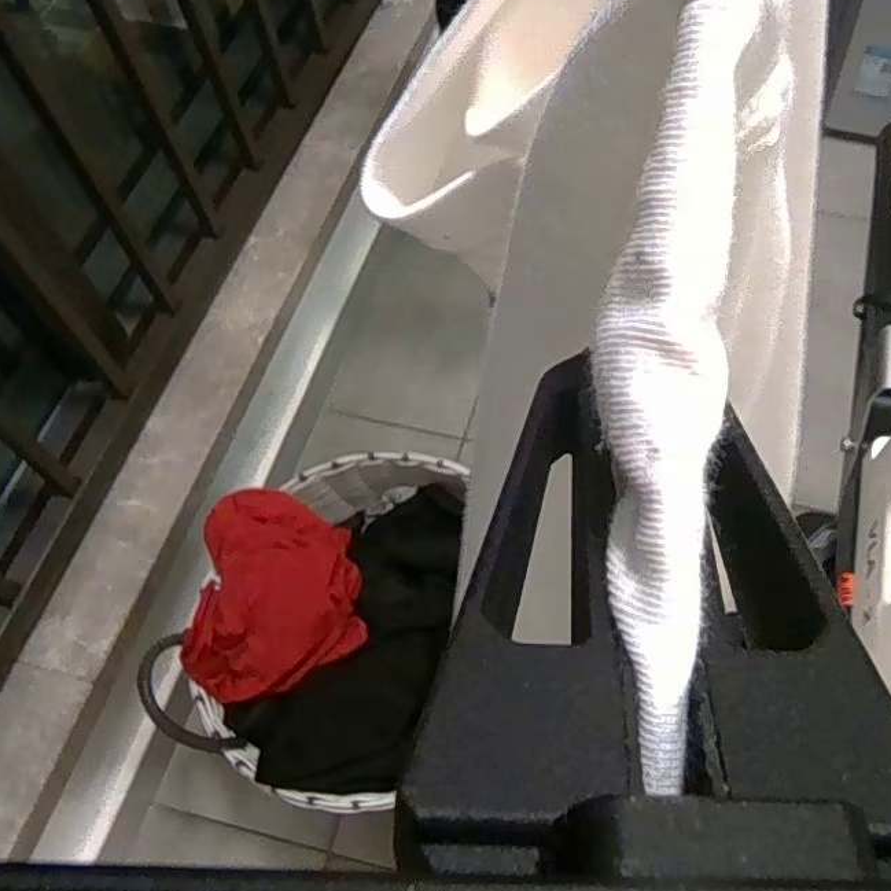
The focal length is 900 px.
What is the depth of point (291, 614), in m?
0.829
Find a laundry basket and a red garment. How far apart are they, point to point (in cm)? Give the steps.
Laundry basket: pixel (359, 483), depth ≈ 96.5 cm
Red garment: pixel (279, 623), depth ≈ 82.6 cm
Gap in the image plane ≈ 12.8 cm
Depth gap = 96.5 - 82.6 = 13.9 cm
Total distance = sqrt(gap in the image plane^2 + depth gap^2) = sqrt(12.8^2 + 13.9^2) = 18.9 cm
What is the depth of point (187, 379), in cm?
105.0
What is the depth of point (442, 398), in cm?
133.5
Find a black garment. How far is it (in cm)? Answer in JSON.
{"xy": [328, 731], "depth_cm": 82.6}
